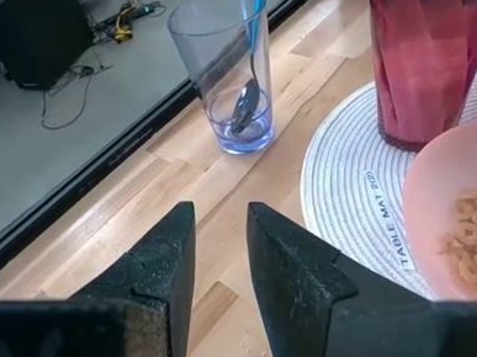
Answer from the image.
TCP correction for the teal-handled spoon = 4.9cm right, then 3.1cm up
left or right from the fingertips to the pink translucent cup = right
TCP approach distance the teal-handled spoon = 25.5cm
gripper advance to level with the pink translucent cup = 18.4cm
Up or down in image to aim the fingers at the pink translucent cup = up
